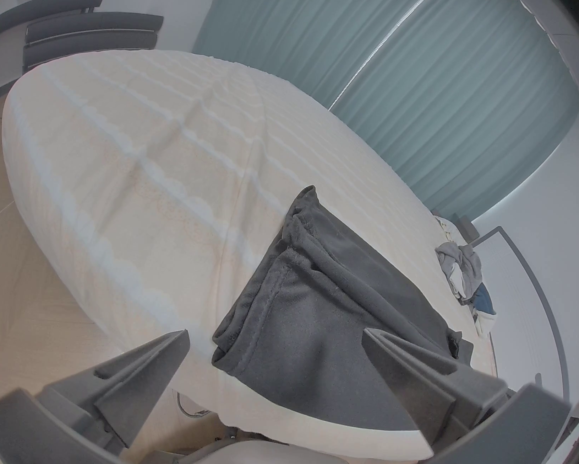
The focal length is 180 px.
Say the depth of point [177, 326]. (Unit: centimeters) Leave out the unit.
8.7
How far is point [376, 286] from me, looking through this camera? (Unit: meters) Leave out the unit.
0.198
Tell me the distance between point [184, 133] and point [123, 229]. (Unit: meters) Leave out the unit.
0.141
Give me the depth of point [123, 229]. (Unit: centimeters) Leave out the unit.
9.2
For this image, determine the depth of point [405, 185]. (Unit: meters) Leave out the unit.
1.130
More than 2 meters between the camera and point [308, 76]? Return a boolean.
false
